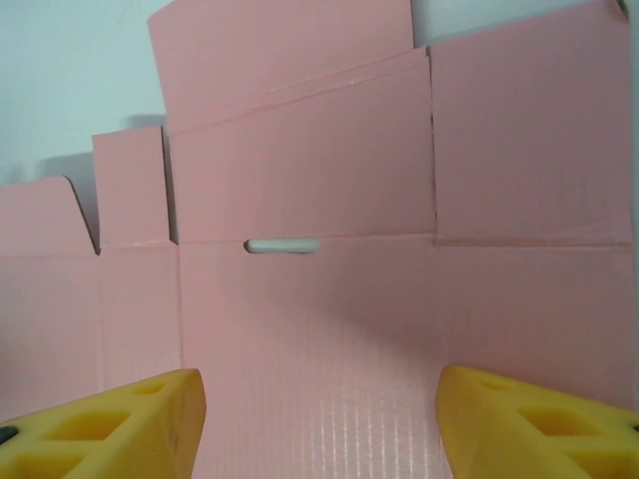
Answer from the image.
the spot at pixel <458, 397> camera distance: 84 mm
the spot at pixel <506, 283> depth value: 82 mm
range offset the spot at pixel <284, 27> behind the spot at pixel <195, 453>: 23 mm
lens-to-spot at pixel <402, 350> distance: 96 mm
closer: the spot at pixel <65, 164> or the spot at pixel <408, 461>: the spot at pixel <408, 461>
